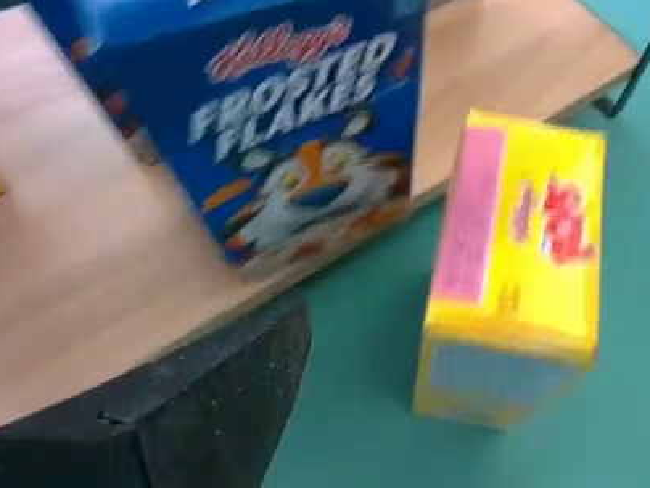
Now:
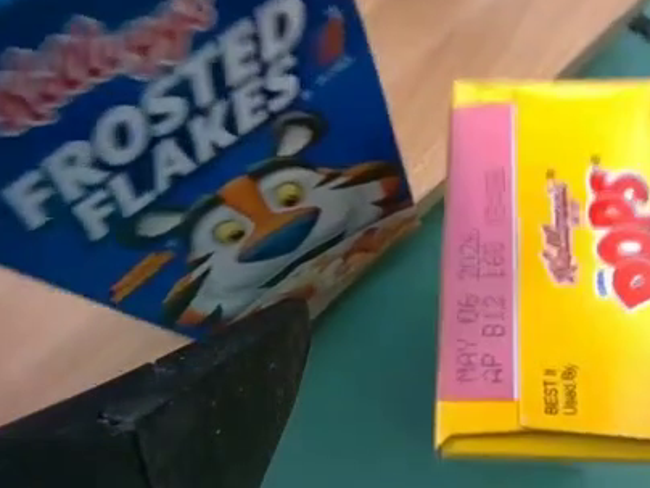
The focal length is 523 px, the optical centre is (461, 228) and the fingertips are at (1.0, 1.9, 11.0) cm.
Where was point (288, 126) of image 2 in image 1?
[356, 115]
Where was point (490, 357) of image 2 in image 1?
[469, 276]
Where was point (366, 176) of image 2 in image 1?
[388, 164]
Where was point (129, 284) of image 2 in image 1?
[215, 201]
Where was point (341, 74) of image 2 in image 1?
[398, 89]
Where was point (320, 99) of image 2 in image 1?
[381, 102]
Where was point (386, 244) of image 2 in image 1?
[382, 226]
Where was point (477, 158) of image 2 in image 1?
[477, 160]
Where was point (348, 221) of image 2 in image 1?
[365, 195]
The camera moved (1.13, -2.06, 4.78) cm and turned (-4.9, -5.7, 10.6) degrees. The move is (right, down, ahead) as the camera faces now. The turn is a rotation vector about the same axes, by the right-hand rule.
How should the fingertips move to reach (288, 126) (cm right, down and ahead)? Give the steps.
Match in image 1: (356, 115)
Lens distortion: small
Corrected for the turn = (356, 115) rotated by (4.9, 5.7, -10.6) degrees = (384, 87)
Shift in x = 384 - 288 = 96 px
Pixels from centre = 384 - 461 = -77 px
Depth = (focal length · move right - pixels from centre · move ahead) / shift = (523 · 1.13 - (-77) · 4.78) / 96 = (590.99 - (-368.06)) / 96 = 959.05 / 96 = 10.0 cm
Right of the camera = (x - centre x) · depth / focal length = (288 - 461) · 10.0 / 523 = -3.3 cm
Down from the camera = (y - centre y) · depth / focal length = (126 - 228) · 10.0 / 523 = -2.0 cm
From the fingertips = (right, down, depth) - fingertips = (-3.3, -2.0, 10.0) - (1.0, 1.9, 11.0) = (-4.3, -3.9, -1.0) cm
Between the fingers? no
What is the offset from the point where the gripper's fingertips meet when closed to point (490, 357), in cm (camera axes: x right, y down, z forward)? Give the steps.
Match in image 1: (469, 276)
Lens distortion: small
Corrected for the turn = (469, 276) rotated by (4.9, 5.7, -10.6) degrees = (526, 224)
Shift in y = 224 - 357 = -133 px
Pixels from centre = 224 - 228 = -4 px
Depth = (focal length · move down - pixels from centre · move ahead) / shift = (523 · (-2.06) - (-4) · 4.78) / (-133) = (-1077.38 - (-19.12)) / (-133) = -1058.26 / (-133) = 8.0 cm
Right of the camera = (x - centre x) · depth / focal length = (490 - 461) · 8.0 / 523 = 0.4 cm
Down from the camera = (y - centre y) · depth / focal length = (357 - 228) · 8.0 / 523 = 2.0 cm
From the fingertips = (right, down, depth) - fingertips = (0.4, 2.0, 8.0) - (1.0, 1.9, 11.0) = (-0.6, 0.1, -3.0) cm
Between the fingers? maybe
